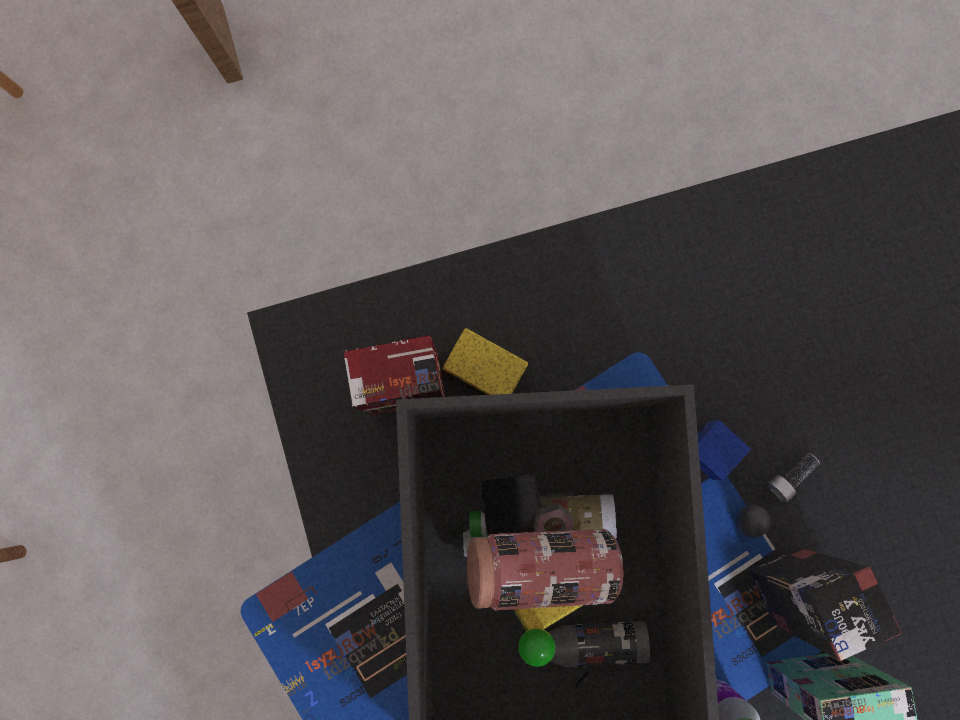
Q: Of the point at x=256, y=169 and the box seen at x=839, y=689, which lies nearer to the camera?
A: box seen at x=839, y=689
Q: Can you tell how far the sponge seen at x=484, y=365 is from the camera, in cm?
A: 112.1
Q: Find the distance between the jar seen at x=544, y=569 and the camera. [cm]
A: 90.7
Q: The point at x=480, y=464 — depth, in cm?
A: 112.9
